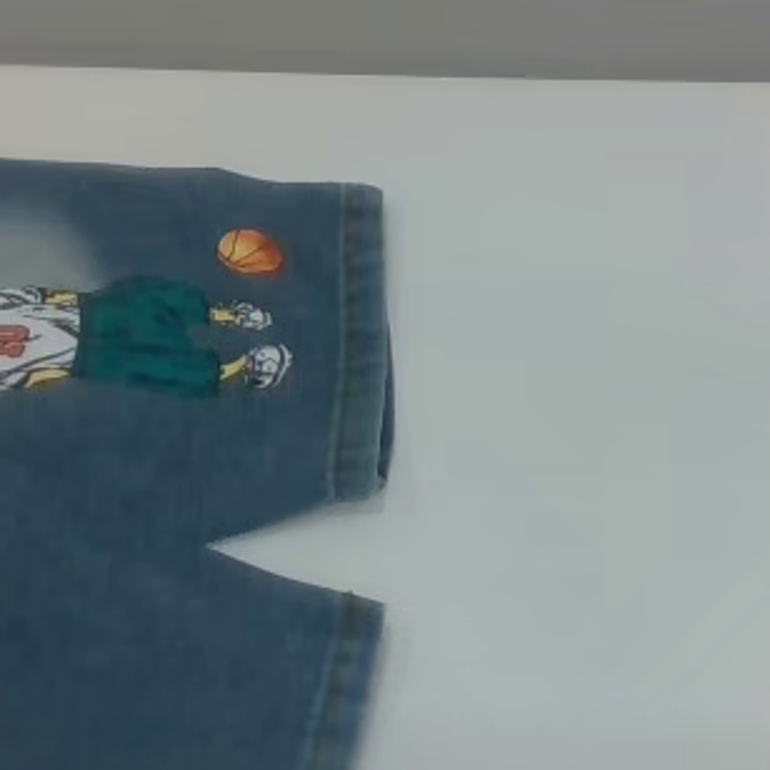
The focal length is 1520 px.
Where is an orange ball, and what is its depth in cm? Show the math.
Location: (248, 251)
Endpoints: (218, 253), (281, 253)
Span in pixels = 281 - 218 = 63 px
Physical span ≈ 2.7 cm
Distance from the camera = focal length * physical span / span in pixels = 1520 * 2.7 / 63 = 65.1 cm
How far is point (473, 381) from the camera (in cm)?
61.4
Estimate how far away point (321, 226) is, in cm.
66.1
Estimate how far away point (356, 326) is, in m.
0.62
